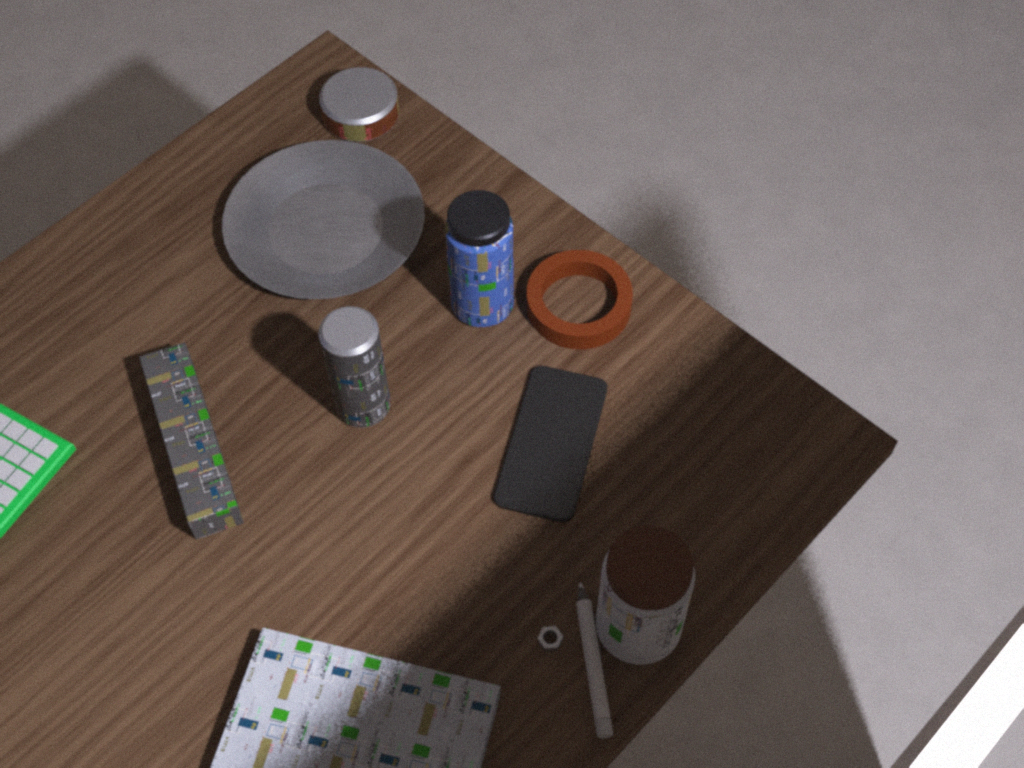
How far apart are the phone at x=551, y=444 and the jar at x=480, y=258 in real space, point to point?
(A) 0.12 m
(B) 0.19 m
(B)
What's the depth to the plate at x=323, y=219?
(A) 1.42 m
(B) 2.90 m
(A)
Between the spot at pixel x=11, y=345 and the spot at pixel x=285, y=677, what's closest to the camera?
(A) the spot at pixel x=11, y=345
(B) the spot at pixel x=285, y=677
(B)
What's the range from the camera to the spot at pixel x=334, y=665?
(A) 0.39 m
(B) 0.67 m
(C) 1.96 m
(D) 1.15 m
(D)
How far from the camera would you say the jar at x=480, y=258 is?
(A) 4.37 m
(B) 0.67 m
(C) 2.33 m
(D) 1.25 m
(D)
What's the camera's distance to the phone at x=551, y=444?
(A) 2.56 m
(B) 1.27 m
(B)
